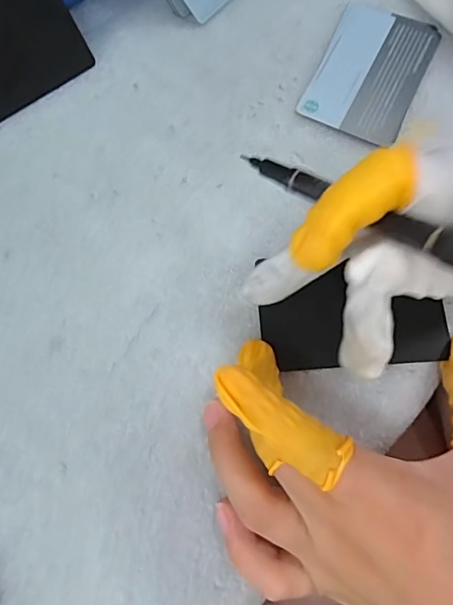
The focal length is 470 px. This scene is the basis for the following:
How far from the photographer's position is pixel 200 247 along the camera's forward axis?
0.764ft

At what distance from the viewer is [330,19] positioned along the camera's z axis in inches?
10.51

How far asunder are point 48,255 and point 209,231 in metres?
0.080

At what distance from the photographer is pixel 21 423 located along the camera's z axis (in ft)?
0.698

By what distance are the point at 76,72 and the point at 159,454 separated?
0.688ft

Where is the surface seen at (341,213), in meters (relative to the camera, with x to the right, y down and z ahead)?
(0.038, -0.030, 0.155)

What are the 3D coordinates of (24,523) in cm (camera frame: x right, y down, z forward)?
(-8.3, 9.0, 20.2)

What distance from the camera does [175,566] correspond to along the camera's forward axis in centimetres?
19.7

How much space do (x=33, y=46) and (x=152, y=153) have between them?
0.283ft

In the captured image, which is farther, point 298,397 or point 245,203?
point 245,203

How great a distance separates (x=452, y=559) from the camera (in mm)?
174

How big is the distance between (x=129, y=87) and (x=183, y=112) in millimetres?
37

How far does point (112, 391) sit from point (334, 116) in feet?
0.588

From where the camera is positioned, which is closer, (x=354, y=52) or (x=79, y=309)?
(x=79, y=309)

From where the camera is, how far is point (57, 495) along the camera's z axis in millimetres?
201

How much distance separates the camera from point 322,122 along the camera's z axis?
24.8 cm

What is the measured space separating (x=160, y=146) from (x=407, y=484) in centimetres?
19.3

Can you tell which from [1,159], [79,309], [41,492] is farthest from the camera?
[1,159]

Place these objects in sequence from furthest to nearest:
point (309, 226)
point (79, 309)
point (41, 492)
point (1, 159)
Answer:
point (1, 159)
point (79, 309)
point (41, 492)
point (309, 226)

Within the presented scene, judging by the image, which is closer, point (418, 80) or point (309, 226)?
point (309, 226)

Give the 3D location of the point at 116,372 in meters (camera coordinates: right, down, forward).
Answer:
(-0.050, 0.031, 0.217)

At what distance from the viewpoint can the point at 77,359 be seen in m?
0.219

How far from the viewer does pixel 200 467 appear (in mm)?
211
